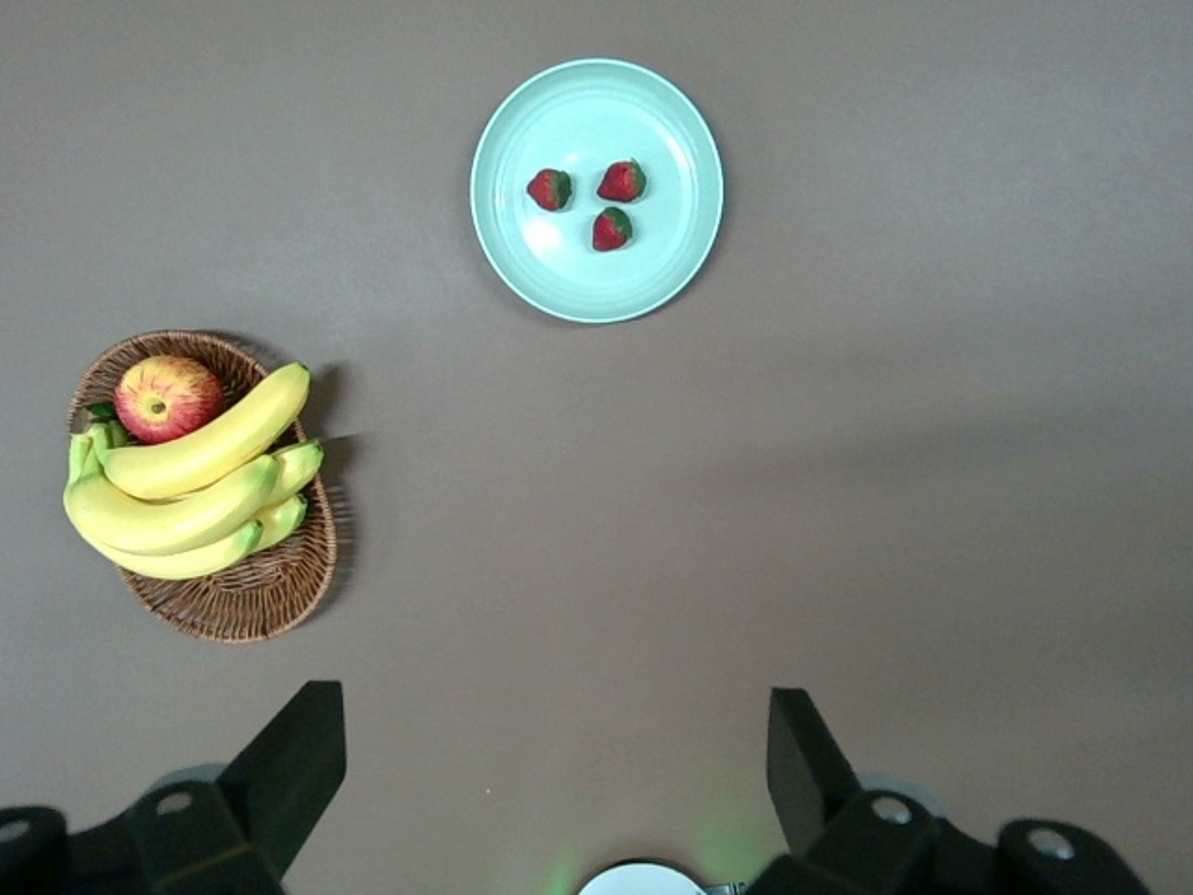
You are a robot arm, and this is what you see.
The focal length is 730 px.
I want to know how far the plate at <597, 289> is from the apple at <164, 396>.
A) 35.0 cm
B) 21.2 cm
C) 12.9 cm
A
